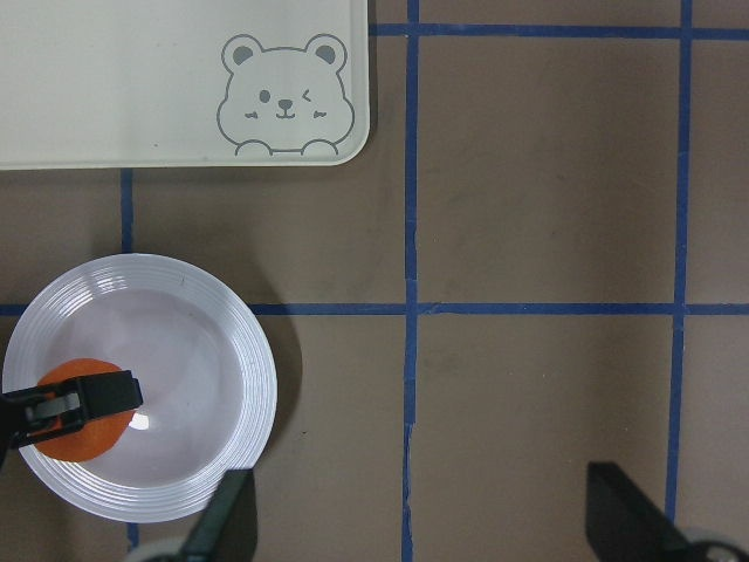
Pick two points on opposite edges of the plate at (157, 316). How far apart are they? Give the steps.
Actual size ≈ 22.2 cm
Edge pixels: (105, 258), (178, 517)
Size in the image = √((178 − 105)² + (517 − 258)²) = 269 px
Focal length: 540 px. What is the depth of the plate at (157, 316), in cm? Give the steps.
Distance from the camera = focal length × actual size ÷ size in the image = 540 × 22.2 ÷ 269 = 44.6 cm
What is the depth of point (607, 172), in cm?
47.3
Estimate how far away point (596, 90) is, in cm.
46.8
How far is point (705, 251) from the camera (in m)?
0.479
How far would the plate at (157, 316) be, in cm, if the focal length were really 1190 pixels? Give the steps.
Distance from the camera = focal length × actual size ÷ size in the image = 1190 × 22.2 ÷ 269 = 98.2 cm
